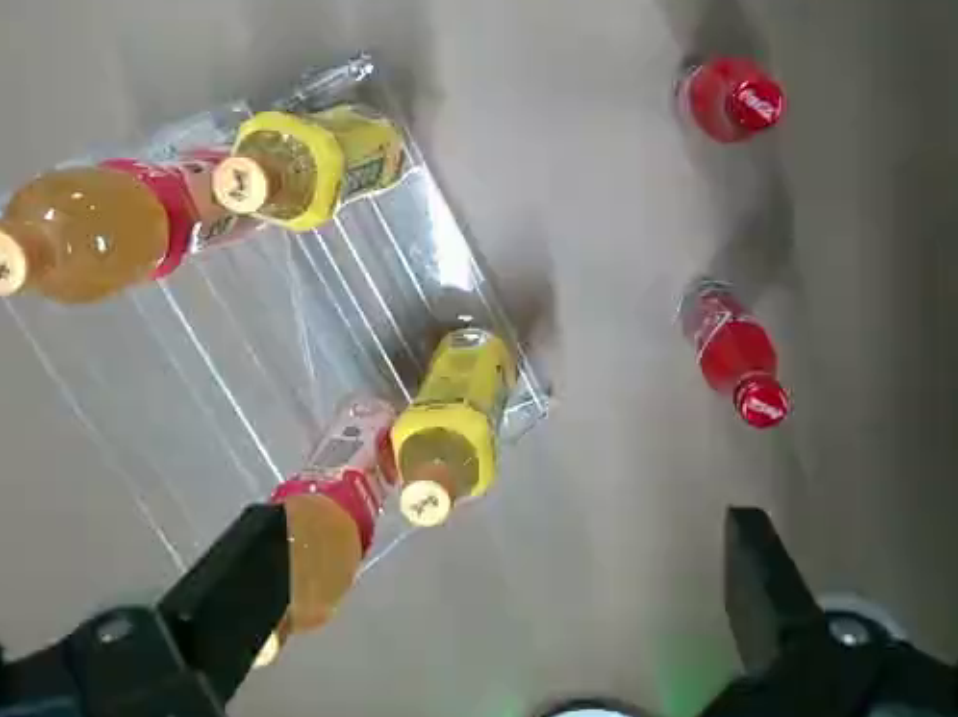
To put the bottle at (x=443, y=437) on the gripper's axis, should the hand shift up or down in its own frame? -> Down.
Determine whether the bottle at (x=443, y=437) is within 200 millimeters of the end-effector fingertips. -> No.
